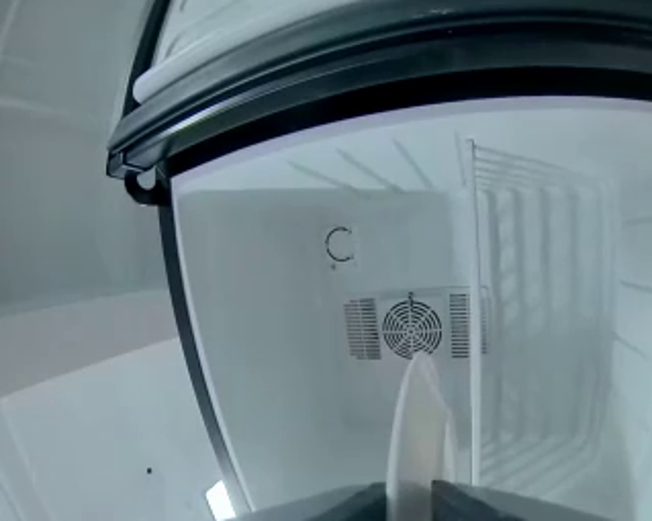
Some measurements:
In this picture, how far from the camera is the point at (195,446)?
255.3 centimeters
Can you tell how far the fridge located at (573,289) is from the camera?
28.8 centimeters
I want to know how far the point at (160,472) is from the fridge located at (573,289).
308.8 centimeters
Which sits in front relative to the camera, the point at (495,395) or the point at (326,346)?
the point at (495,395)
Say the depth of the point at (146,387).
234.7 centimeters
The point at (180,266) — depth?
27.2 centimeters
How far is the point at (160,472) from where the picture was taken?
218.7 centimeters
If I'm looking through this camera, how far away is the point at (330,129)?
20.2 centimeters
